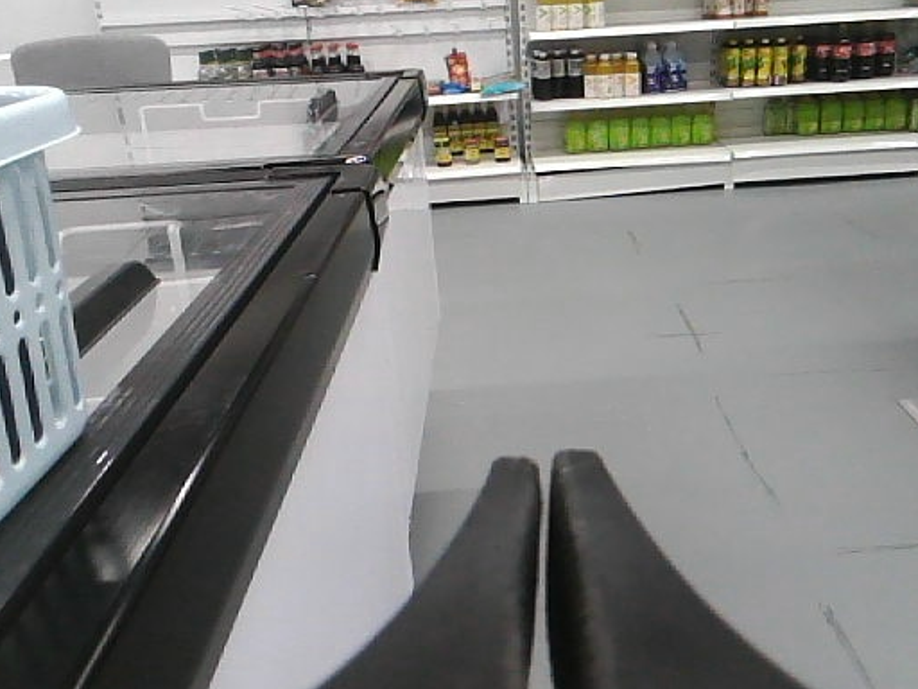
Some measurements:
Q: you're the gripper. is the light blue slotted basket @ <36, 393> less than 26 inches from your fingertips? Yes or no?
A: yes
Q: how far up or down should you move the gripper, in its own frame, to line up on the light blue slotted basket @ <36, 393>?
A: down 3.9 inches
